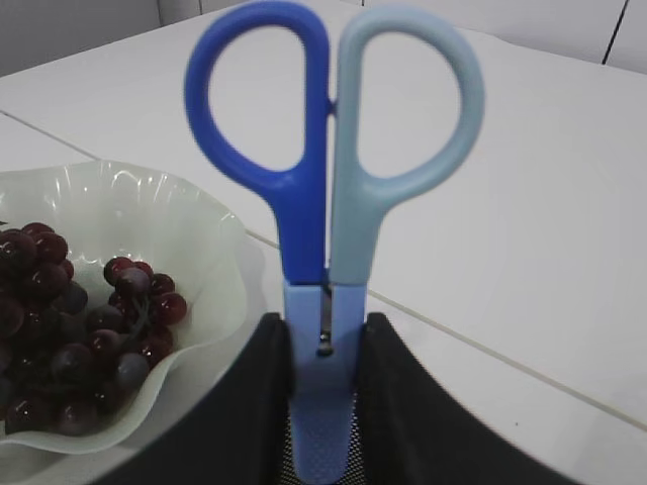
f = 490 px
**what's the real distance point x=546, y=224 to point x=392, y=440
Roughly is fine.**
37 centimetres.

**Need to know the nearer one: point x=111, y=333 or point x=546, y=224.**
Point x=111, y=333.

**What's the z-distance of point x=392, y=440 from the camera? Roughly is fine.**
7 centimetres.

**Point x=519, y=429: more than 50 centimetres from the lens or not? Write 1 for yes and 0 for no.**
0

**Which object has the greater depth, point x=257, y=268 or point x=416, y=26?**
Point x=257, y=268.

**what is distance of point x=587, y=150 to the camera
Roughly is fine.**
50 centimetres.

